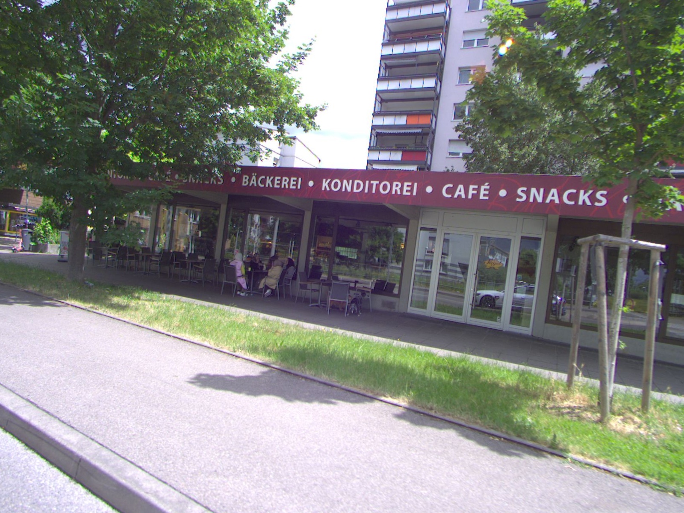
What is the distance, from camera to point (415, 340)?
903 cm

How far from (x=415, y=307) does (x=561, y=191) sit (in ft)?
17.9

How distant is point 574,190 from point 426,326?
459 centimetres

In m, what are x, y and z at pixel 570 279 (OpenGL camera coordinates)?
(8.56, -0.85, -15.91)

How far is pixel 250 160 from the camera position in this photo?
11.8 m

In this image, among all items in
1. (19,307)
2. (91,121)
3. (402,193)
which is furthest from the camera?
(402,193)

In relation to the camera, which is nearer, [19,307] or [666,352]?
[19,307]

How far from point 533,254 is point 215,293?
12.0 m

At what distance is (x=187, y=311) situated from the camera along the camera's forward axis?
8.42 metres

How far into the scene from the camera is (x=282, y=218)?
18.9 meters

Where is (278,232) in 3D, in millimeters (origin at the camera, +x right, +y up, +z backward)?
(-3194, 1148, -21276)

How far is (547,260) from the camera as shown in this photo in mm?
10876

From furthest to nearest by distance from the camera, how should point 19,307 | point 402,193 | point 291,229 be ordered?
point 291,229 > point 402,193 > point 19,307

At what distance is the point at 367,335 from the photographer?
903 centimetres

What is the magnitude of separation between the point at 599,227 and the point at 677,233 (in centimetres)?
153

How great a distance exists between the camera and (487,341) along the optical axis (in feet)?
32.3

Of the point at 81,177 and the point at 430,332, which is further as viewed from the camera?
the point at 430,332

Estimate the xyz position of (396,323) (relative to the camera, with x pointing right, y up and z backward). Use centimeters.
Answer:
(141, -167, -1085)

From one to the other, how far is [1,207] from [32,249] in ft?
53.2

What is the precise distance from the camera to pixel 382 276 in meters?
16.1

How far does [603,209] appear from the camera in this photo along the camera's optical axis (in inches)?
316

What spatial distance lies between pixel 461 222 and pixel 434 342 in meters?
4.14

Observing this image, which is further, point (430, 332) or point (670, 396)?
point (430, 332)
